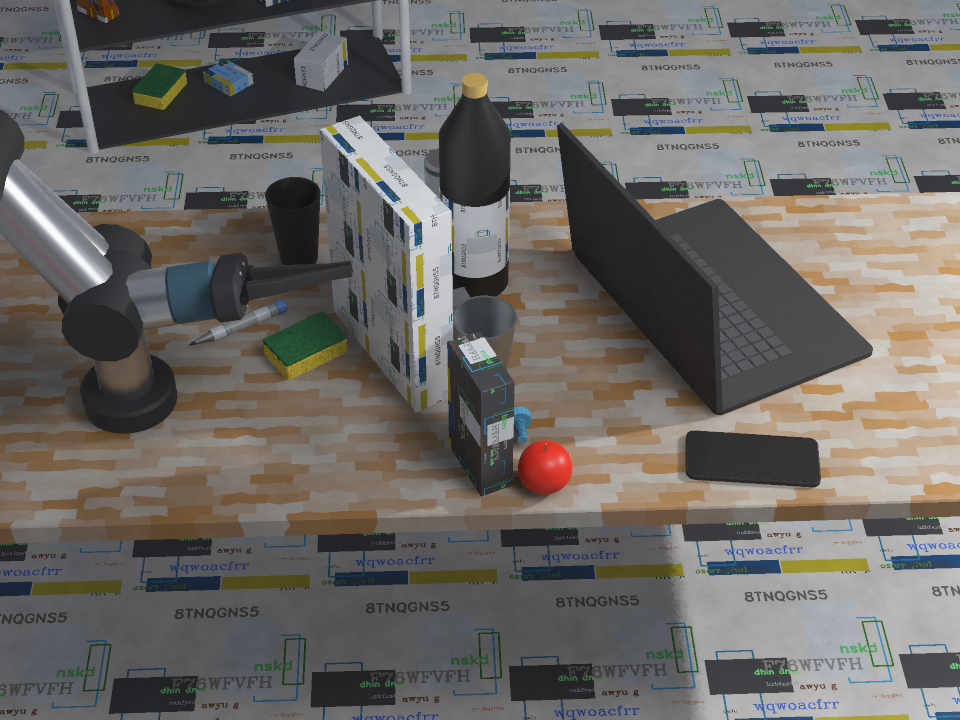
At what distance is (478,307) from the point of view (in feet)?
6.568

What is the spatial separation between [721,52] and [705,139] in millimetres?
342

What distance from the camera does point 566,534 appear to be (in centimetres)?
270.5

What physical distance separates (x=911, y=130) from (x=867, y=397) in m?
1.677

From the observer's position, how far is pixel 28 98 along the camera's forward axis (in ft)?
11.846

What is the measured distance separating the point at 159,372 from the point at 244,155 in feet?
5.069

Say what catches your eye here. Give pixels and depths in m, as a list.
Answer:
- bolt (521,423): 1.944 m

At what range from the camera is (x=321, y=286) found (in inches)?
84.74

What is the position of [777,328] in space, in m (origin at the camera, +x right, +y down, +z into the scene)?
(0.376, -0.040, 2.076)

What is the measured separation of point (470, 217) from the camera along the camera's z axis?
203.6cm

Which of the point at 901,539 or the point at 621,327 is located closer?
the point at 621,327

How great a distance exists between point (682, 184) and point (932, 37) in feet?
2.744

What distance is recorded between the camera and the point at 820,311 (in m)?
2.099

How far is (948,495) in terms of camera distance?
1888 millimetres

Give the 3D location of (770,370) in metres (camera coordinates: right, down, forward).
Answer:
(0.357, 0.013, 2.021)

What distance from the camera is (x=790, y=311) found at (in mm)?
2099

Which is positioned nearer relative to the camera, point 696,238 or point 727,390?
point 727,390

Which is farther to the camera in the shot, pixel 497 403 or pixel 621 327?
pixel 621 327
